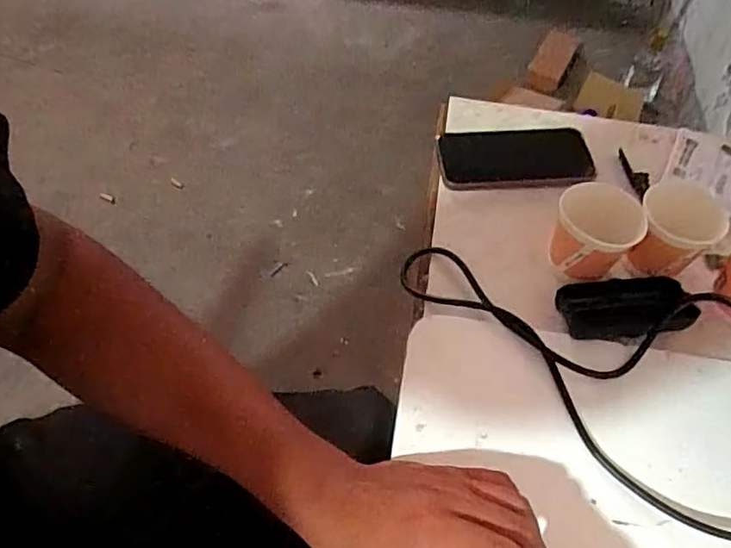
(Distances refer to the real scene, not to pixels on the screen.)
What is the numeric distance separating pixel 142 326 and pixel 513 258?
322 millimetres

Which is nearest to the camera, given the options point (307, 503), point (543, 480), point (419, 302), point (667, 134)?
point (307, 503)

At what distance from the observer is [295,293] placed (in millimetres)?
1335

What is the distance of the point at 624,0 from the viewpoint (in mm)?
2129

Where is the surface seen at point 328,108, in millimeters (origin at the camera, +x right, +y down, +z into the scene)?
(-105, -461, 1666)

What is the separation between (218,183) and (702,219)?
121.7cm

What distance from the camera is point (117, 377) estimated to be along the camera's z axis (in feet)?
1.300

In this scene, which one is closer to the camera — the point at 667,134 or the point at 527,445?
the point at 527,445

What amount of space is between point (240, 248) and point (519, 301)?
0.983m

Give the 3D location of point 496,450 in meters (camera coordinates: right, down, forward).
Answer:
(0.095, 0.129, 0.433)

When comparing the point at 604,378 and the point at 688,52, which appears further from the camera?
the point at 688,52

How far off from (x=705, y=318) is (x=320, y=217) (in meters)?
1.036

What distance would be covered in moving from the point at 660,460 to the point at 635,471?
0.071ft

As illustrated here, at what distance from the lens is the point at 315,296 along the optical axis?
1.345 meters

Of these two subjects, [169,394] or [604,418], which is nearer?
[169,394]

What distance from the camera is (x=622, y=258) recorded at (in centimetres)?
51.2

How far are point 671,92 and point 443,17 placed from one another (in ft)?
2.368

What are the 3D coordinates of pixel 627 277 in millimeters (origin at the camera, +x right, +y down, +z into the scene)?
(228, 3, 515)

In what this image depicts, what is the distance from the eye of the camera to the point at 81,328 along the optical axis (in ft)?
1.278

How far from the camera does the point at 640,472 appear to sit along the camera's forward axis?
1.400ft

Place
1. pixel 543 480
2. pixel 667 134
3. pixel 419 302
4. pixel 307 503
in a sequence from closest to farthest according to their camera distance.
pixel 307 503 < pixel 543 480 < pixel 419 302 < pixel 667 134

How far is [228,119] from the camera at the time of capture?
1.609 metres

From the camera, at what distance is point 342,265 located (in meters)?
1.345
